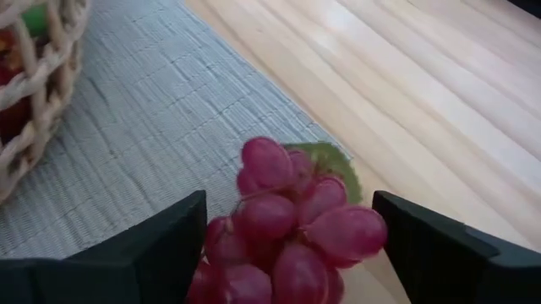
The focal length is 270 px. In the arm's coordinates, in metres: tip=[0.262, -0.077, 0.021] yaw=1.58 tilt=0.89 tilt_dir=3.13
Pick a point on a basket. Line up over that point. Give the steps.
Basket: at (36, 92)
Spot straight below the gripper: (296, 200)
Gap right in the picture ~ -0.116 m
Gap up in the picture ~ 0.045 m
Picture right, in the arm's axes = (cos(yaw), sin(yaw)) = (cos(1.58), sin(1.58)) = (-0.009, 1.000)
Picture up, in the arm's axes = (-sin(yaw), cos(yaw)) = (-1.000, -0.009)
Move = gap right * picture right + gap up * picture up = -0.116 * (-0.009, 1.000) + 0.045 * (-1.000, -0.009) = (-0.044, -0.116) m
Goal = tip + move = (0.262, -0.077) + (-0.044, -0.116) = (0.218, -0.193) m
Distance to move = sqrt((-0.044)**2 + (-0.116)**2) = 0.124 m
Already lined up (within 0.02 m)? 0.124 >= 0.02, so no
